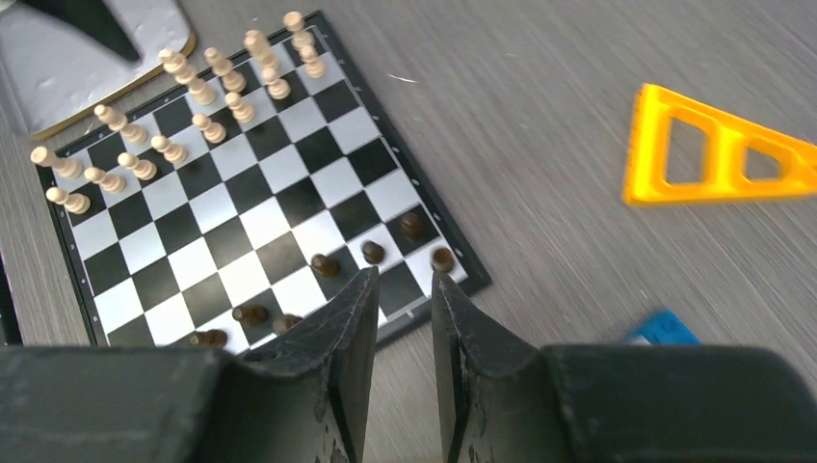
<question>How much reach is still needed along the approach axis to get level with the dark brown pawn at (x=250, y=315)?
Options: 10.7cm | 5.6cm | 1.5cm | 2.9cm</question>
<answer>5.6cm</answer>
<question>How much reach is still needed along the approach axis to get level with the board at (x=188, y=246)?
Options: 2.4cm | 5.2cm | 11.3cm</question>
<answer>11.3cm</answer>
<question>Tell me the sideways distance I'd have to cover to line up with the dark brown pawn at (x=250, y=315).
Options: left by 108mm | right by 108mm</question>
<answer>left by 108mm</answer>
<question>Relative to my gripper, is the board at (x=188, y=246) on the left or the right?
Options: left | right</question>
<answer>left</answer>
